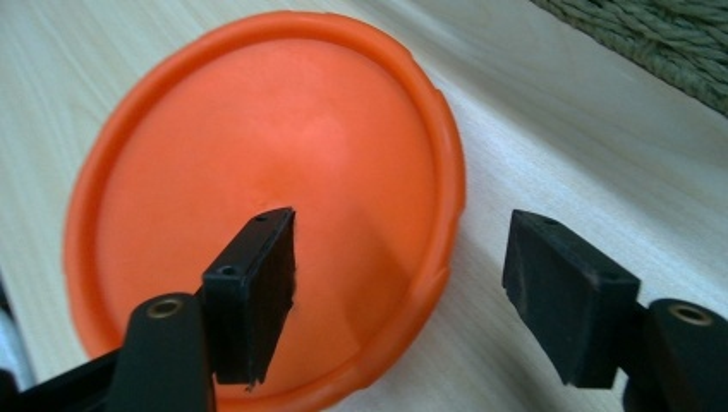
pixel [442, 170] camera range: 0.109 m
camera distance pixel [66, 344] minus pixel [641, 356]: 0.093 m
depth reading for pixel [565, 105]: 0.130 m
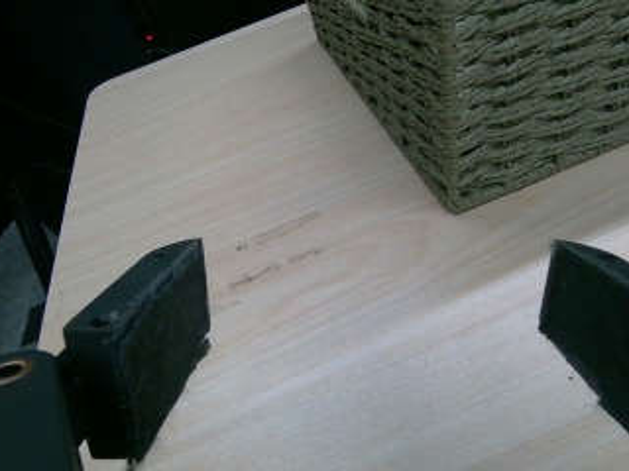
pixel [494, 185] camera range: 0.210 m
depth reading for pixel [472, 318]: 0.179 m
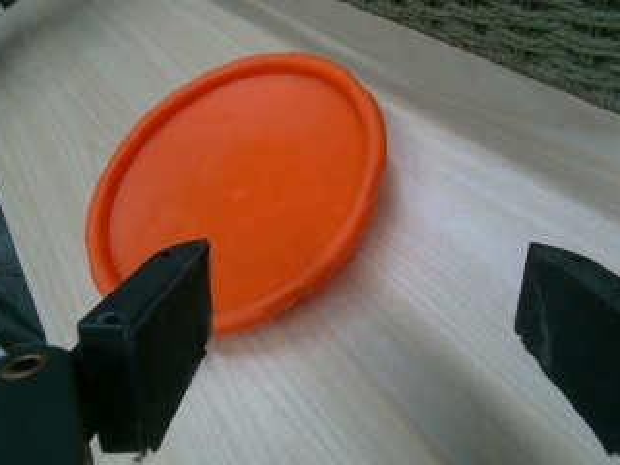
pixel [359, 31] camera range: 0.243 m
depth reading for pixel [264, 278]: 0.177 m
